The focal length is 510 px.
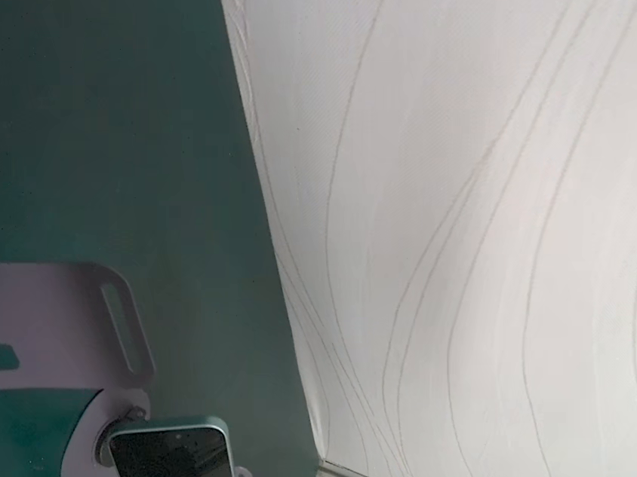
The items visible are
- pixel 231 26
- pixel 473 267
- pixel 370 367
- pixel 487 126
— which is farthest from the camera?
pixel 370 367

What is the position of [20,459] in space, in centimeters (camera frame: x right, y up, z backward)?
(-18.3, -12.7, -29.4)

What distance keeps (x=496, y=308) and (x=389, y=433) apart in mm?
345

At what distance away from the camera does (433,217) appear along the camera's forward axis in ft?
1.569

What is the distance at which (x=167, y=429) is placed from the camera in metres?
0.287

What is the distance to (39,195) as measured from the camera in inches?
11.10

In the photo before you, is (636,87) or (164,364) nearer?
(636,87)

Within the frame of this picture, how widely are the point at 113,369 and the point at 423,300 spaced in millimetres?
412

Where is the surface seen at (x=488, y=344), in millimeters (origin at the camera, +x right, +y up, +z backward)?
(182, -109, -554)

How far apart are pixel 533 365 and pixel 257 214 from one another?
12.95 inches

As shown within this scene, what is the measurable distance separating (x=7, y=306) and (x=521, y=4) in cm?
33.6

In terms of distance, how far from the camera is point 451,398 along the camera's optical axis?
64.6cm

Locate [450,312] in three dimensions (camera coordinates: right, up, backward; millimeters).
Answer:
(140, -75, -547)

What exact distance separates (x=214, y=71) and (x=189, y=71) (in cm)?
3.2

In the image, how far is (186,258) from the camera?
42.4 centimetres

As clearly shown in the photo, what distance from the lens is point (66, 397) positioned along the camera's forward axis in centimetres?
32.3

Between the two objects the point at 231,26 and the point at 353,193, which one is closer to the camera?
the point at 231,26

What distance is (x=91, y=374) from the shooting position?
0.633 feet

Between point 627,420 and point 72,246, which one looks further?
point 627,420

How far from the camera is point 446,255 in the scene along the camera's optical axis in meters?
0.499

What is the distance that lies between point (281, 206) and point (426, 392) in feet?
0.995

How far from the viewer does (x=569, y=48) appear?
349mm

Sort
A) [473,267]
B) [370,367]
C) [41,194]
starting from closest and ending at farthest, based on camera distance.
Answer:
[41,194] → [473,267] → [370,367]
